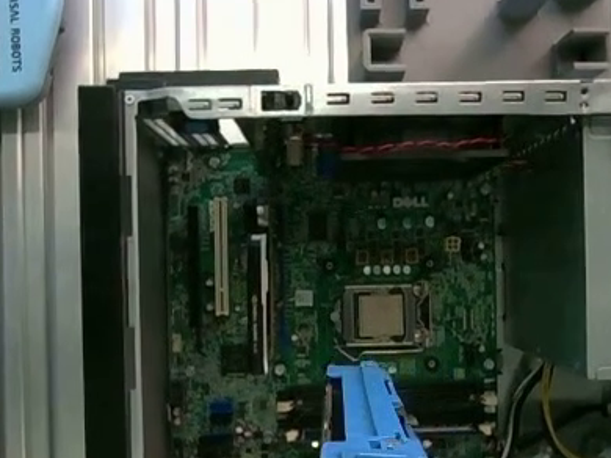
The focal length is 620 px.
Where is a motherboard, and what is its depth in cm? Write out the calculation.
Pixel: (306, 270)
Endpoints: (170, 312), (499, 310)
Apparent size = sqrt((499 - 170)^2 + (312 - 310)^2) = 329 px
True size: about 24.5 cm
Depth = focal length * true size / apparent size = 620 * 24.5 / 329 = 46.2 cm
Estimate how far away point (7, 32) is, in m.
0.431
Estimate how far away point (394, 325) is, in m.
0.458
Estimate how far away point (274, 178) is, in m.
0.460
